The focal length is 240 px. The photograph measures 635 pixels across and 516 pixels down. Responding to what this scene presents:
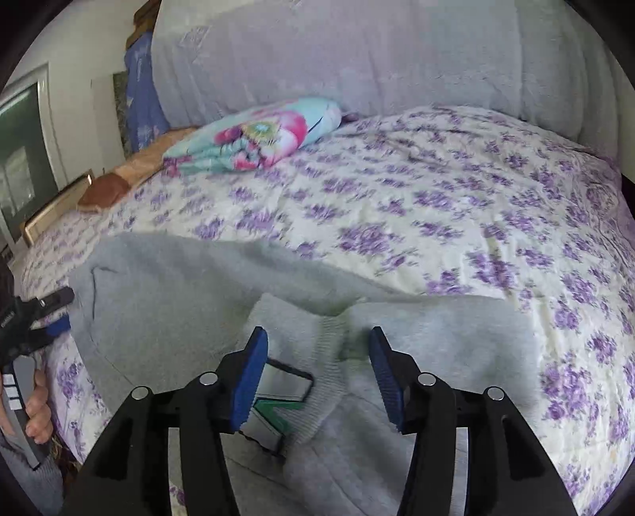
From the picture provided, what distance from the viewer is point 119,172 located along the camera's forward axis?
1.767ft

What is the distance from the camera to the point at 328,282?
18.8 centimetres

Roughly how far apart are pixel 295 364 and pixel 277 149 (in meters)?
0.485

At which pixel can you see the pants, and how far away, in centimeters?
[190,293], 21.1 centimeters

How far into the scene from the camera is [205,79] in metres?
0.714

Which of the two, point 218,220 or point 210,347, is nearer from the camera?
point 210,347

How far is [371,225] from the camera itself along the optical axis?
306mm

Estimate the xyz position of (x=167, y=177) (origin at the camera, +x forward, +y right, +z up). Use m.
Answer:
(0.589, -0.453, 0.279)

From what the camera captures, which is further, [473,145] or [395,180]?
[473,145]

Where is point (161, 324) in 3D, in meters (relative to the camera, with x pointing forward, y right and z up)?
(0.188, -0.146, -0.049)

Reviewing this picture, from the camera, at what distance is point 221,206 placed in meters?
0.365

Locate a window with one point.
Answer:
[20,158]

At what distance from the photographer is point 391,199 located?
1.181 feet

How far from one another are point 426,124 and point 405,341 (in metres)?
0.650

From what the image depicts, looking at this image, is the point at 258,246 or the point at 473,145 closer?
the point at 258,246

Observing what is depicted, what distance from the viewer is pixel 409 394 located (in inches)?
2.73

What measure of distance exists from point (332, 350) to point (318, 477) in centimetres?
6.9

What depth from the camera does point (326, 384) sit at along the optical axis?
4.56 inches

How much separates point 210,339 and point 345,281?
11.8 cm
